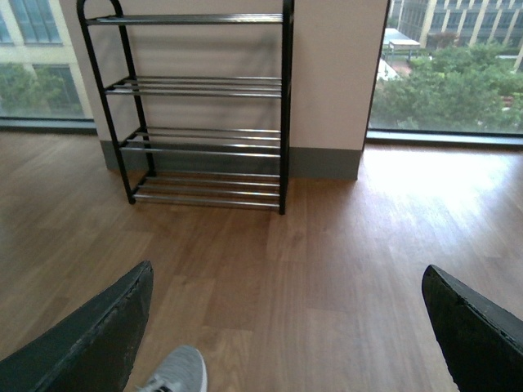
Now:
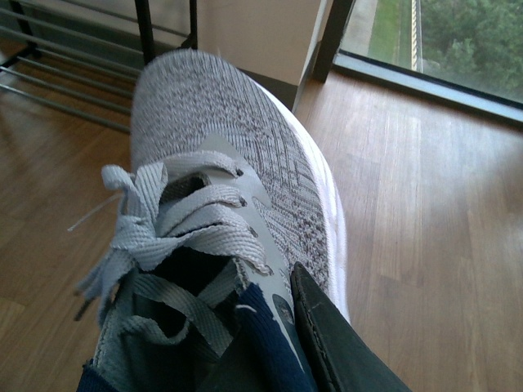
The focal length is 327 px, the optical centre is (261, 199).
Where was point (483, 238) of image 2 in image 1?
[495, 276]
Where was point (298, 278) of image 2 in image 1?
on the gripper
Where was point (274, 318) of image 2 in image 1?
on the gripper
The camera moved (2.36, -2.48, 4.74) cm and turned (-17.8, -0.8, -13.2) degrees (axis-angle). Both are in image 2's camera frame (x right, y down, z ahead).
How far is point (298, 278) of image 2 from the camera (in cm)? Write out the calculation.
Same point in image 1: it moves with the camera, so can't triangulate
Depth by eye ≈ 8.2 cm
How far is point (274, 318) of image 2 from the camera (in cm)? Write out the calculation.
Same point in image 1: it moves with the camera, so can't triangulate
Depth by eye ≈ 6.8 cm
